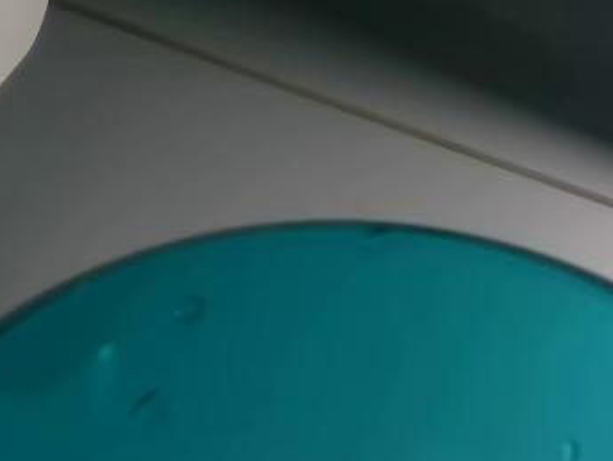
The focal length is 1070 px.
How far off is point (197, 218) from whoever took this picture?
Around 60 centimetres.

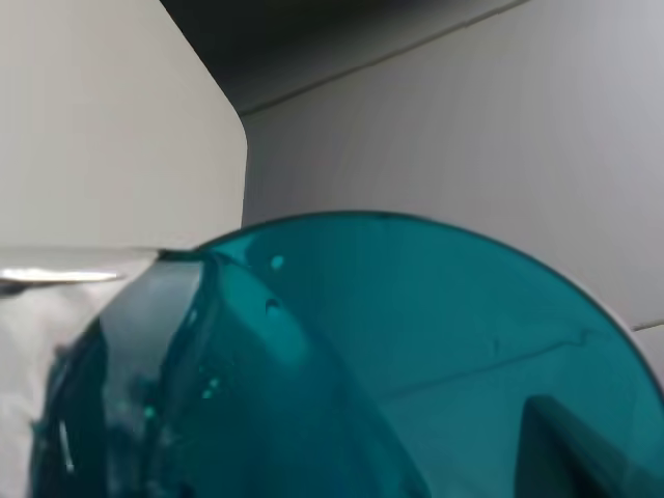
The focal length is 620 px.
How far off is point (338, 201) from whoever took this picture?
Around 60 centimetres.

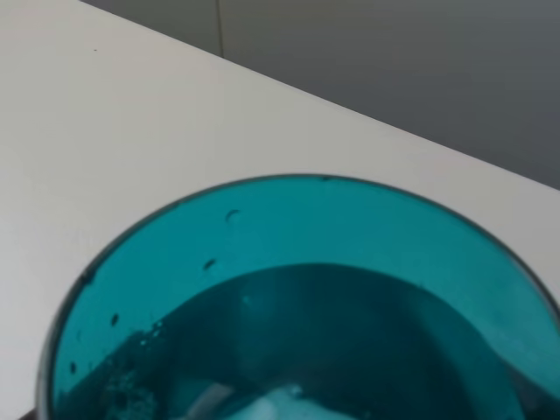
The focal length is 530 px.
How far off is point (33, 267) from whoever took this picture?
Around 21 centimetres.

